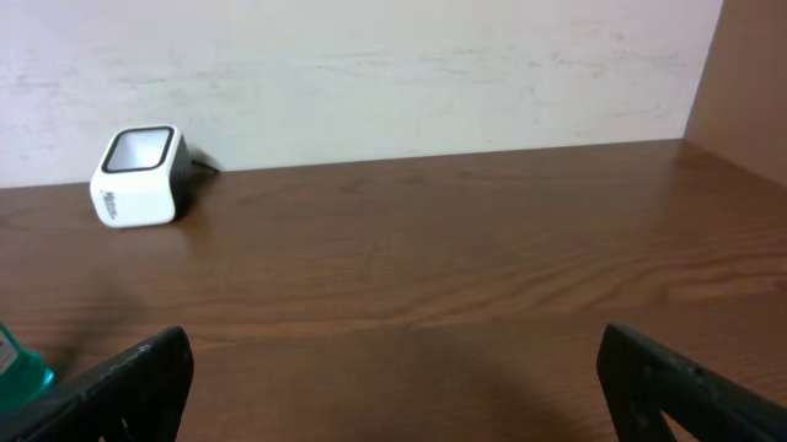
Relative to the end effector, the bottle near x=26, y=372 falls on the left.
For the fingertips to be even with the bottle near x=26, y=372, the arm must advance 128 mm.
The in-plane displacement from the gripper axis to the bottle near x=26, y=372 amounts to 248 mm left and 136 mm down.
